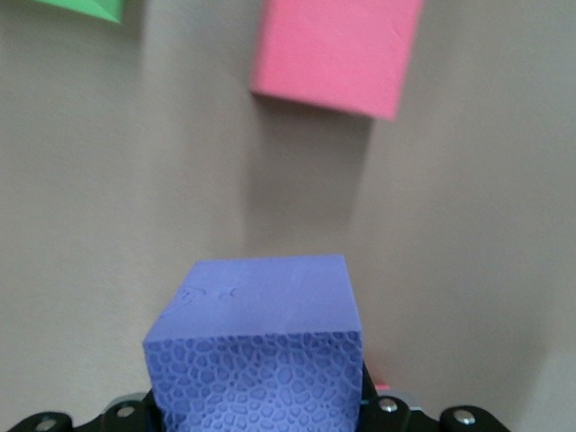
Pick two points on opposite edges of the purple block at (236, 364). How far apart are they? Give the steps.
Physical size ≈ 5.8 cm
Edge pixels: (148, 368), (362, 360)
Size in the image = √((362 − 148)² + (368 − 360)²) = 214 px
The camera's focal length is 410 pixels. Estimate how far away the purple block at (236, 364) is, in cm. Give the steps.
Depth = focal length × physical size / size in the image = 410 × 5.8 / 214 = 11.1 cm
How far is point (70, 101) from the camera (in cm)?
20.1
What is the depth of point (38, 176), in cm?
20.8
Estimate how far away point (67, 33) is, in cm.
19.2
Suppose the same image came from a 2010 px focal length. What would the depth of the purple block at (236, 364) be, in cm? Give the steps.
Depth = focal length × physical size / size in the image = 2010 × 5.8 / 214 = 54.5 cm
